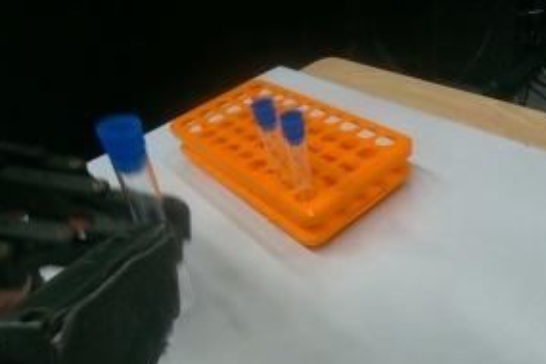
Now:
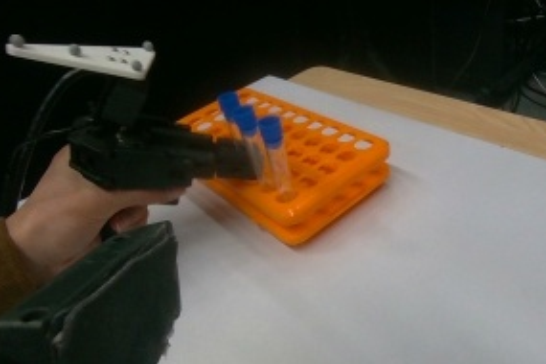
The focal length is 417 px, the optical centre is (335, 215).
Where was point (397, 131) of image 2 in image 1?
[417, 127]
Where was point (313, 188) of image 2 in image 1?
[333, 187]
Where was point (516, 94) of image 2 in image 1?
[525, 88]
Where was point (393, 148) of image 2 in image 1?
[416, 145]
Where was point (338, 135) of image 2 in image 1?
[357, 130]
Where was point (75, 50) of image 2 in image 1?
moved
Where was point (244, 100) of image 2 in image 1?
[256, 92]
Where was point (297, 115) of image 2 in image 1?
[314, 109]
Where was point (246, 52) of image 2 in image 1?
[252, 41]
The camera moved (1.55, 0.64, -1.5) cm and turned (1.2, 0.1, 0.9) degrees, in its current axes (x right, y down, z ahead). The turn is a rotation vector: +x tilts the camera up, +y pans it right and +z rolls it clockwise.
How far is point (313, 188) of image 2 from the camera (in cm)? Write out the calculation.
Same point in image 1: (333, 187)
Lens distortion: small
With the camera's turn undone = (333, 187) rotated by (-1.2, -0.1, -0.9) degrees = (332, 196)
Shift in x = 332 - 313 = 19 px
Pixels from centre = 332 - 335 = -3 px
Depth = (focal length × move right - pixels from centre × move ahead) / shift = (417 × 1.55 - (-3) × (-1.5)) / 19 = (646.35 - 4.5) / 19 = 641.85 / 19 = 33.8 cm
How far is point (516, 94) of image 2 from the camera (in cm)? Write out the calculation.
Same point in image 1: (525, 88)
Lens distortion: small
With the camera's turn undone = (525, 88) rotated by (-1.2, -0.1, -0.9) degrees = (521, 95)
Shift in x = 521 - 516 = 5 px, too small to triangulate
Estimated depth ≈ 169.1 cm
